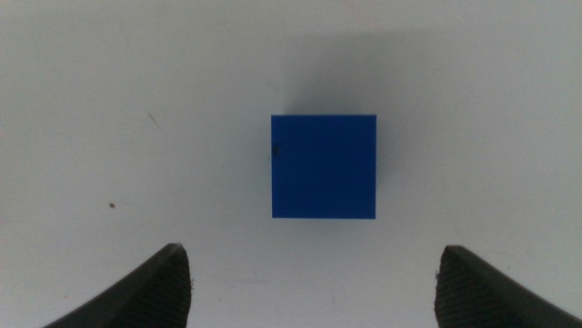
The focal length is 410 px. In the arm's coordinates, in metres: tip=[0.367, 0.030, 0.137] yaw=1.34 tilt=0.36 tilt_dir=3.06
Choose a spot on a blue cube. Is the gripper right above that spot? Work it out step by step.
Blue cube: pixel (322, 144)
Spot straight below the gripper: (312, 220)
Gap right in the image ≈ 0.005 m
Gap up in the image ≈ 0.043 m
Image right, in the arm's axes = (cos(yaw), sin(yaw)) = (cos(1.34), sin(1.34)) = (0.229, 0.973)
Image up, in the arm's axes = (-sin(yaw), cos(yaw)) = (-0.973, 0.229)
Move = gap right × image right + gap up × image up = 0.005 × (0.229, 0.973) + 0.043 × (-0.973, 0.229) = (-0.041, 0.015) m
New position = tip + move = (0.367, 0.030) + (-0.041, 0.015) = (0.326, 0.045) m
Length of the move = √((-0.041)² + 0.015²) = 0.044 m
Lined up (within 0.02 m)? 0.044 ≥ 0.02, so no
